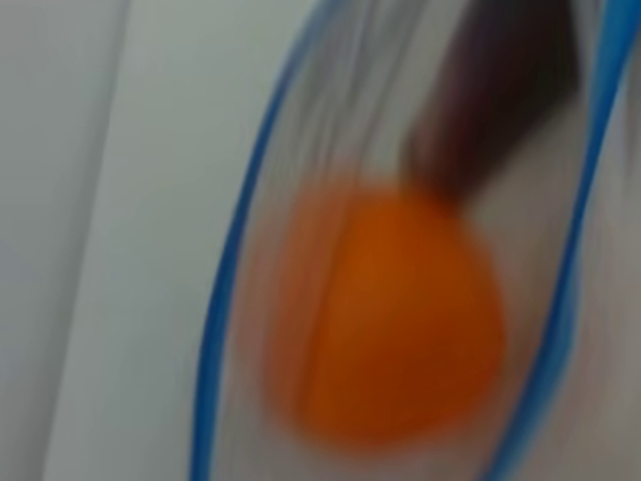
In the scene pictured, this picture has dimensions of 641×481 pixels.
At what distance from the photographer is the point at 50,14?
50.0cm

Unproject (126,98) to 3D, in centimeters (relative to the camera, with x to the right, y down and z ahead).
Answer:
(-8.2, -6.0, 50.0)

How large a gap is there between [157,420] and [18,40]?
169 millimetres

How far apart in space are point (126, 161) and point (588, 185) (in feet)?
0.727

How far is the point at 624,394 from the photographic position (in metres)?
0.330

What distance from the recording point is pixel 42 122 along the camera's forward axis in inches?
20.34

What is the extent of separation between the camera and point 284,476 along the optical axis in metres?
0.419

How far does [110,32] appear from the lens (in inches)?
20.14

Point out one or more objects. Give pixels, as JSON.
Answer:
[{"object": "round orange toy", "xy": [384, 307]}, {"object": "dark purple toy", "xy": [503, 48]}]

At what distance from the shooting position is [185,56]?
473 mm

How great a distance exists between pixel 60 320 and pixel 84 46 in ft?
0.421

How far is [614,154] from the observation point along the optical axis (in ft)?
1.101

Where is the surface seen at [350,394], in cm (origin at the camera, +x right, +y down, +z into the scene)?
(1.0, 5.0, 39.9)

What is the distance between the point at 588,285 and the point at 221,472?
168mm

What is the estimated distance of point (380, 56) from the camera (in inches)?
15.70
